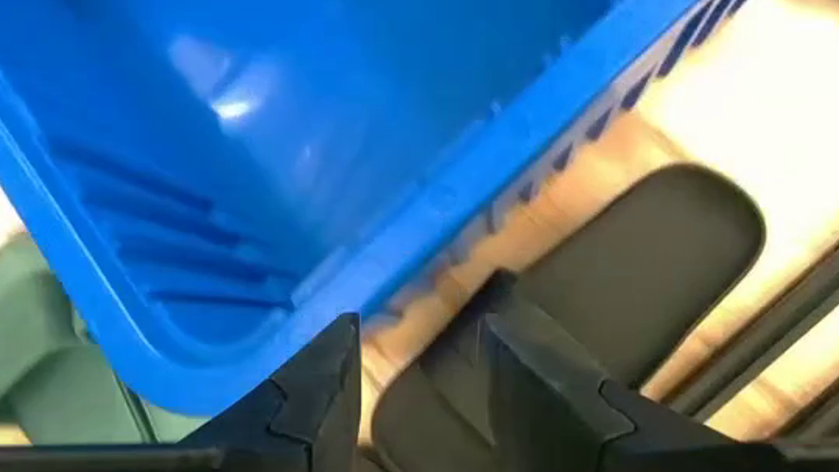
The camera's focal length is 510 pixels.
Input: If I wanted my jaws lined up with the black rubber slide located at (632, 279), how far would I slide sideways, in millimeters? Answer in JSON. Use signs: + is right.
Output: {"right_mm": 143}
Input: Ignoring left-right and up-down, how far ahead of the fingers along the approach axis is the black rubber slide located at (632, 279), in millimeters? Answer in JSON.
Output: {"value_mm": 191}
